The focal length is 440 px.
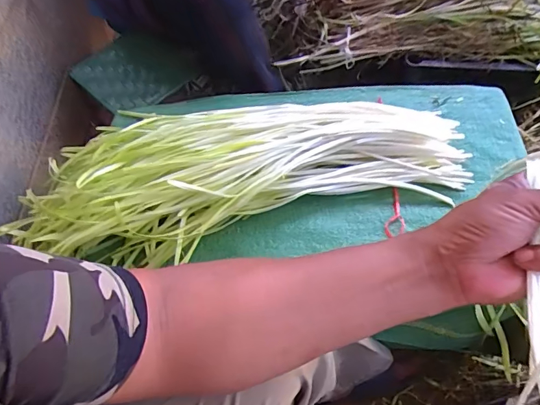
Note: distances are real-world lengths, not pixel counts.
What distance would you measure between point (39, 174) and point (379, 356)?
0.80 metres

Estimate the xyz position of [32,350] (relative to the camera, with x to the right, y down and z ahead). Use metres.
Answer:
(-0.134, 0.083, 0.247)

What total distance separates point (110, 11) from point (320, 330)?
41.32 inches

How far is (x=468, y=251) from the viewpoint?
291mm

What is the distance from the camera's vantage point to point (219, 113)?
2.153 ft

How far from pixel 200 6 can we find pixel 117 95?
0.26m

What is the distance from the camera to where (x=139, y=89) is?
0.92 metres

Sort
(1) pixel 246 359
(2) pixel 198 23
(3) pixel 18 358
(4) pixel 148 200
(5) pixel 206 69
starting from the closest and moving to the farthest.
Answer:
1. (3) pixel 18 358
2. (1) pixel 246 359
3. (4) pixel 148 200
4. (2) pixel 198 23
5. (5) pixel 206 69

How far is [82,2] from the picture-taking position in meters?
1.14

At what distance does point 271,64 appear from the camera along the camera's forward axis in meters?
0.93

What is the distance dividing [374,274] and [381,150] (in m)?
0.35

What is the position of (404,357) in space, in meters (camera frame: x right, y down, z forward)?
(0.243, 0.280, 0.789)

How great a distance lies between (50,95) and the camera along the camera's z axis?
3.631 ft

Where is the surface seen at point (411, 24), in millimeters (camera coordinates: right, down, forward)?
(286, -358, 897)

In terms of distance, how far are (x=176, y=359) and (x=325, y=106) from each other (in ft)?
1.43

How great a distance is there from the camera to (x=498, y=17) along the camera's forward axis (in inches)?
33.28

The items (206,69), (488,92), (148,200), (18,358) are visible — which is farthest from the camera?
(206,69)

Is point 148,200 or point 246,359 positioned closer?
point 246,359

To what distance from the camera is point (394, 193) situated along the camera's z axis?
2.076ft

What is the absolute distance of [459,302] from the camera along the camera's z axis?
301 mm

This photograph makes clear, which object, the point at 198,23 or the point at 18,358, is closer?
the point at 18,358

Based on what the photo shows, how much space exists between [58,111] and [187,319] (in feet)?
3.27
